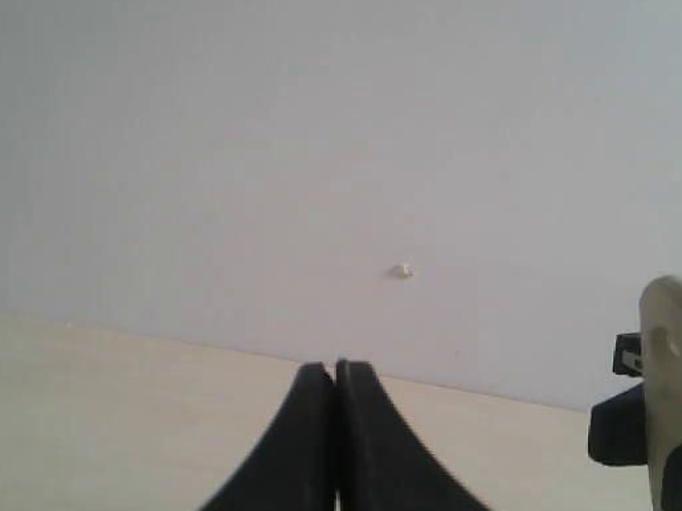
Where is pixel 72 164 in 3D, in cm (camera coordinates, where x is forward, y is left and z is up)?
(73.6, 30.6, 10.3)

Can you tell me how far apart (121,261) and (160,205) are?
0.09m

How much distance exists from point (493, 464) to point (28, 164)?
597 mm

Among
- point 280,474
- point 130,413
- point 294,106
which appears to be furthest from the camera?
point 294,106

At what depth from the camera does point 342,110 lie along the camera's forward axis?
719 mm

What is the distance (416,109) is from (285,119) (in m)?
0.15

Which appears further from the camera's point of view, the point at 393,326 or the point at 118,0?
the point at 393,326

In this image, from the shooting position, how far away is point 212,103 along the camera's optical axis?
2.350 ft

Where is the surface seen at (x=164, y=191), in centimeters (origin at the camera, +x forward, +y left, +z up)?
(74.8, 20.3, 7.4)

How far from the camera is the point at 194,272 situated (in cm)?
77.9

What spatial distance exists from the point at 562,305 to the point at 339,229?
28.0 centimetres

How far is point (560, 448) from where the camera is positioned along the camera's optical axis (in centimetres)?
71.8

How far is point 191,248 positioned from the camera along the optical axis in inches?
30.29

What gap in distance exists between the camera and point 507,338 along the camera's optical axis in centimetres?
80.1

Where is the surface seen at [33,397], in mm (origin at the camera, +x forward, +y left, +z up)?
(619, 290, -134)

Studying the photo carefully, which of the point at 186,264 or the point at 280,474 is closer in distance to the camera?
the point at 280,474

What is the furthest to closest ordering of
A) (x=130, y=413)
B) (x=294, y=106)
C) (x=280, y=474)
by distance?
(x=294, y=106), (x=130, y=413), (x=280, y=474)

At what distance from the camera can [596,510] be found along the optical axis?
0.61m

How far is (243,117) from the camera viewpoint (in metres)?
0.72

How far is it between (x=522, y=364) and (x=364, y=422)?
0.76m

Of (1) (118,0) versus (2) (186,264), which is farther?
(2) (186,264)

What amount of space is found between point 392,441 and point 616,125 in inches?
28.29

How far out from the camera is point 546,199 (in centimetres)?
74.9
